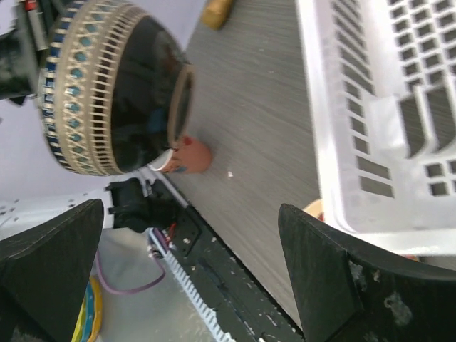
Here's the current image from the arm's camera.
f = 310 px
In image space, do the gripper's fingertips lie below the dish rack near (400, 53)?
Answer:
Yes
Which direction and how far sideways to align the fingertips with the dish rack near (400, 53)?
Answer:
Right 24.4 cm
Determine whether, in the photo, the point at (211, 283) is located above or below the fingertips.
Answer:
Below
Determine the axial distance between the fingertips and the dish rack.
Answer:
25.5 cm
